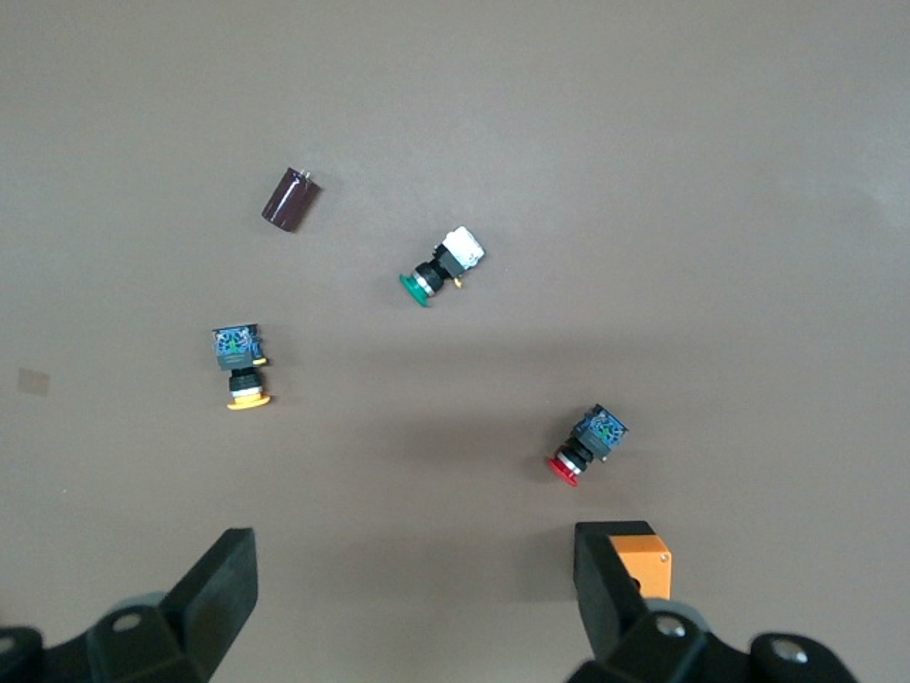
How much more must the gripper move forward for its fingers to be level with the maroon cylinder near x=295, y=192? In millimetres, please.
approx. 348 millimetres
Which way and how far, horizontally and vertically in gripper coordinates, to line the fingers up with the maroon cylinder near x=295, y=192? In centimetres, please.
left by 13.2 centimetres, up by 15.6 centimetres
